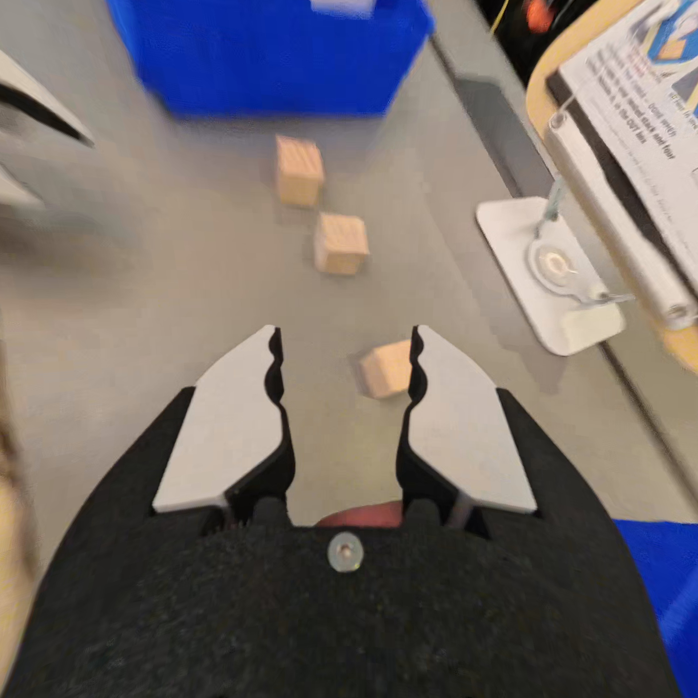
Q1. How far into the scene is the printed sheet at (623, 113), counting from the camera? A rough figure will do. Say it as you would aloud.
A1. twenty-four centimetres

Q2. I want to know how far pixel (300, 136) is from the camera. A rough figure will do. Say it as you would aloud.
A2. thirty-four centimetres

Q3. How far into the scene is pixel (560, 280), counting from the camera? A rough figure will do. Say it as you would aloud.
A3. thirty-nine centimetres

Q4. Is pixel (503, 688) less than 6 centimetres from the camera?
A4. yes

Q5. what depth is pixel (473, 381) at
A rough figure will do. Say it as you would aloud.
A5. nine centimetres

